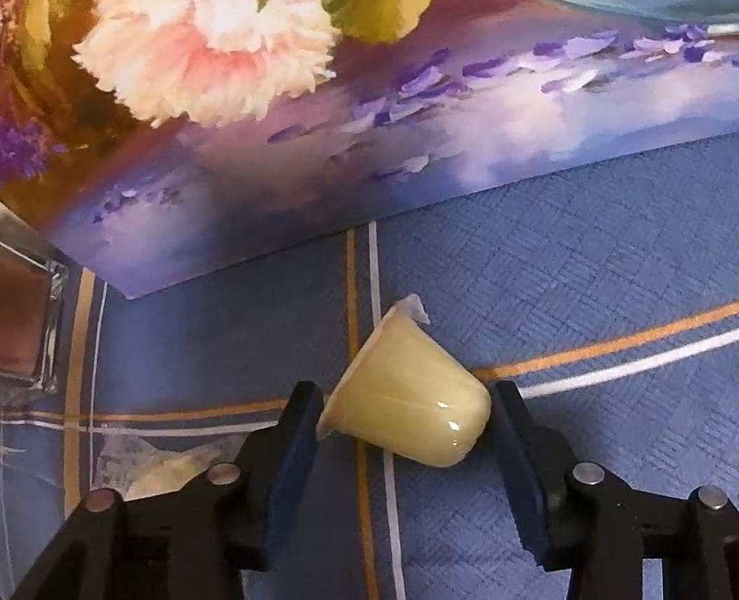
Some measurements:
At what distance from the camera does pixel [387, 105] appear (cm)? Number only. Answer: 11.7
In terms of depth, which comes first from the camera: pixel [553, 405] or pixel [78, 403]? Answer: pixel [553, 405]
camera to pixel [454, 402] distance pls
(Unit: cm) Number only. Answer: 10.8
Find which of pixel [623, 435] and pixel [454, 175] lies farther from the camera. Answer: pixel [454, 175]
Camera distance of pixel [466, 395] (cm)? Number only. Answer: 11.0
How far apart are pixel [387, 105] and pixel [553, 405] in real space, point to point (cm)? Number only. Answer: 10.1
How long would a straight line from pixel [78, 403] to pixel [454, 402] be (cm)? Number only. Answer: 25.7
